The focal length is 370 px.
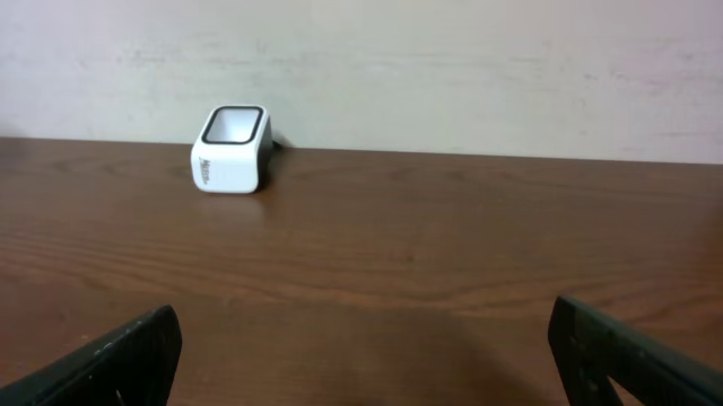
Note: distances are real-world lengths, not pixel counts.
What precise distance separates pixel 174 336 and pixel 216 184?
425 millimetres

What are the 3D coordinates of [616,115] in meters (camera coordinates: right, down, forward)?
(0.385, -0.128, 0.542)

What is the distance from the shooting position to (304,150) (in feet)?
2.032

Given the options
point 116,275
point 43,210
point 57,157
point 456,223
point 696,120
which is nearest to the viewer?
point 116,275

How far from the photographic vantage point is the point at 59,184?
52.6 cm

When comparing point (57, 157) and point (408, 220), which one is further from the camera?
point (57, 157)

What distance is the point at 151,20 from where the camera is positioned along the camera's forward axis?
0.543m

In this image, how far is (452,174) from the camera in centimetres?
54.1

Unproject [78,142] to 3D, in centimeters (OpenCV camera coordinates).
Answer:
(-50.8, -10.7, 65.9)

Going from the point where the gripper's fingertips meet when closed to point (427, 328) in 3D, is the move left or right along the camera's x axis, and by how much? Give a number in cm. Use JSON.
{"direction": "right", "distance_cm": 5.8}

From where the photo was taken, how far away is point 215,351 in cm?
28.7

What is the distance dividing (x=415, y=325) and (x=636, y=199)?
0.375m

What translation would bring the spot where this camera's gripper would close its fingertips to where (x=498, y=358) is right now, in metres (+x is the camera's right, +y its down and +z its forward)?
(0.108, 0.085, 0.184)

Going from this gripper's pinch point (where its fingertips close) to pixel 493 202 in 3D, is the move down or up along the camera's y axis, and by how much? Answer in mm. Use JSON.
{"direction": "up", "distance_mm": 34}

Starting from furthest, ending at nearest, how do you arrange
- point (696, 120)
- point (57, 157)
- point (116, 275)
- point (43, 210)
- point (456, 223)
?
point (57, 157)
point (696, 120)
point (43, 210)
point (456, 223)
point (116, 275)

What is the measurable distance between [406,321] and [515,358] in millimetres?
88

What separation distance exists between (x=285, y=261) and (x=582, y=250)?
31.3 centimetres

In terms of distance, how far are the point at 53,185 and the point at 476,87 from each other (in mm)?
632

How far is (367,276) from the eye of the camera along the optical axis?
14.09 inches

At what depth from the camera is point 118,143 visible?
653 mm

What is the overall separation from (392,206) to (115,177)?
0.415 metres

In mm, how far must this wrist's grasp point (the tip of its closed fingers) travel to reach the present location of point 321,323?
227

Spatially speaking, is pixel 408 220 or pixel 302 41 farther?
pixel 302 41

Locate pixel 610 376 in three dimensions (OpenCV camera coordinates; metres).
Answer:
(0.051, 0.036, 0.074)

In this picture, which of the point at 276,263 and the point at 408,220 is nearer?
the point at 276,263

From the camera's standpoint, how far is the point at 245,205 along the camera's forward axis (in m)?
0.471

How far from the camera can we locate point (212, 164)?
0.472 metres
